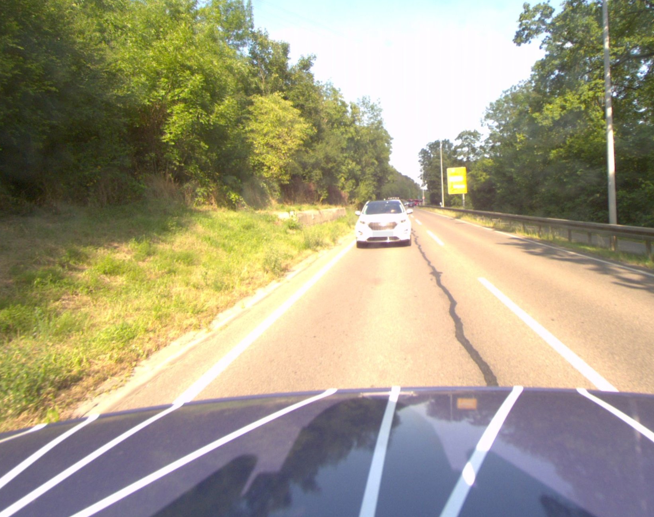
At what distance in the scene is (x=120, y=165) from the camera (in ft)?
40.8

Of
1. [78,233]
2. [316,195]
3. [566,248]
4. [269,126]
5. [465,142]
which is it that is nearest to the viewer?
[78,233]

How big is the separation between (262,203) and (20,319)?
14.6 meters

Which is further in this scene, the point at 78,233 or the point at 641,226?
the point at 641,226

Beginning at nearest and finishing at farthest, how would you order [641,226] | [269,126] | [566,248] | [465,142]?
[566,248] → [641,226] → [269,126] → [465,142]

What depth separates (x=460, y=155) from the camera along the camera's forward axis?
64.0m

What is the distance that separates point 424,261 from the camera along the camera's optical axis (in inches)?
392

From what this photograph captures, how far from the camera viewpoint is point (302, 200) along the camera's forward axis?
84.1 feet

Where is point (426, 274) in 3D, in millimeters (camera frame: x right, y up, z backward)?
(2399, -375, -8320)

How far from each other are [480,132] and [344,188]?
131 ft

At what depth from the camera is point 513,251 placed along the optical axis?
10927 mm

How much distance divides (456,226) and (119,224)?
1715cm

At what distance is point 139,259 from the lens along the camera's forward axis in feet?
26.8

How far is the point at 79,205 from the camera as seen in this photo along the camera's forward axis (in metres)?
10.0

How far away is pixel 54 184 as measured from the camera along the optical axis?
913cm

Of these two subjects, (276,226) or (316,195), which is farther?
(316,195)

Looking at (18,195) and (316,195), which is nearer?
(18,195)

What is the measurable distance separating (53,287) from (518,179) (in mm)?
25437

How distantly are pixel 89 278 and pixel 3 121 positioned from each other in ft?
9.56

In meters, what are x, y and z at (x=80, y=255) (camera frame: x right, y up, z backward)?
(-4.24, 0.14, -7.48)

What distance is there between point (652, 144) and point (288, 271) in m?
15.1

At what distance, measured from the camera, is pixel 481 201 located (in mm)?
40245

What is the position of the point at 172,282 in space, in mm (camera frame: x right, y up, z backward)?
(-2765, -400, -7623)
